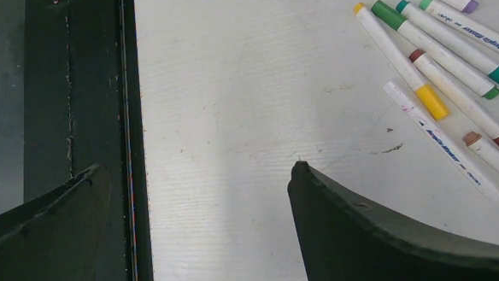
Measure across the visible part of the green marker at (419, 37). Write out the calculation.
Actual span ≈ 12.2 cm
Opposite edges: (375, 2), (495, 96)
Span in the image = sqrt((495 - 375)^2 + (96 - 2)^2) = 152 px
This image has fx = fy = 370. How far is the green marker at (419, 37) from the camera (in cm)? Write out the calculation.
Distance from the camera = focal length * actual span / span in the image = 370 * 12.2 / 152 = 29.7 cm
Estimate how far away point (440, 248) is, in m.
0.066
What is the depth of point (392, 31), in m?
0.326
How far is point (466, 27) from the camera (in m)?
0.301
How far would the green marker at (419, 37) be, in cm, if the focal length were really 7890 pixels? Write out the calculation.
Distance from the camera = focal length * actual span / span in the image = 7890 * 12.2 / 152 = 633.3 cm
